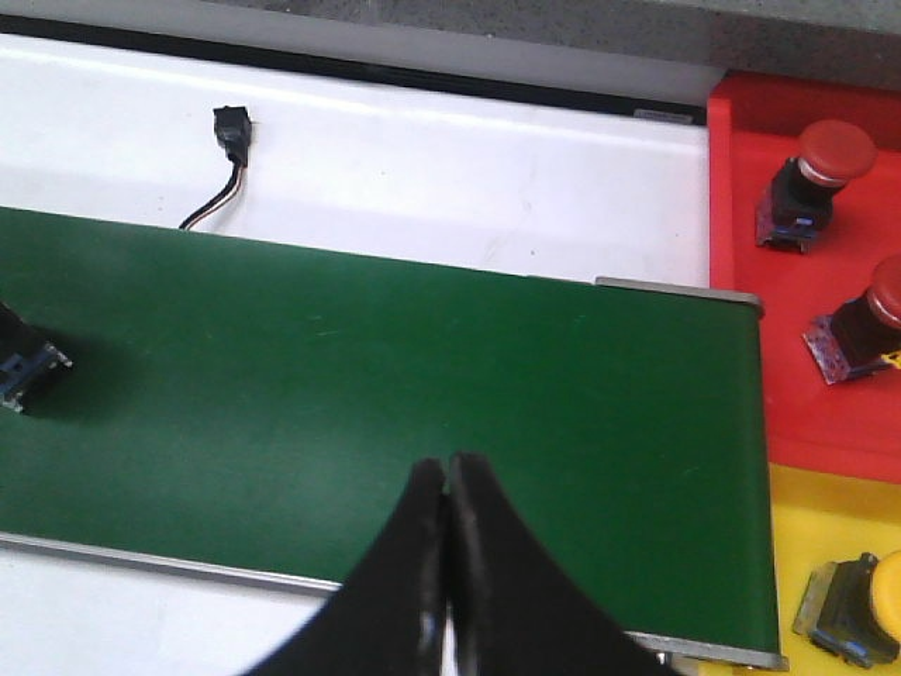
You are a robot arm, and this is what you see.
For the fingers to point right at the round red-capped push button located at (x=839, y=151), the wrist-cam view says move up.
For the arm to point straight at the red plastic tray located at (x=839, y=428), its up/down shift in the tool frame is 10.9 centimetres down.
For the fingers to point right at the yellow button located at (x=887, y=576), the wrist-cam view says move down.
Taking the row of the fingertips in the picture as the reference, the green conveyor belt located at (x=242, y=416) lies above it.
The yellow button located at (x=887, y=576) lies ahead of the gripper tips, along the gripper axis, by 11.7 centimetres.
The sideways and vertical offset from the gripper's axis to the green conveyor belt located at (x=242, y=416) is 9.1 centimetres left and 7.1 centimetres down.
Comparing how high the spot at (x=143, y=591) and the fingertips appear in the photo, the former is lower.
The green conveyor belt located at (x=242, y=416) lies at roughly 29.6 centimetres from the camera.
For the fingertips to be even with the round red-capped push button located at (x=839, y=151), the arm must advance 26.5 centimetres.
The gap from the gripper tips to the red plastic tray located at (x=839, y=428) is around 32.1 centimetres.
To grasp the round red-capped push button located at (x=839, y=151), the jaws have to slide right.
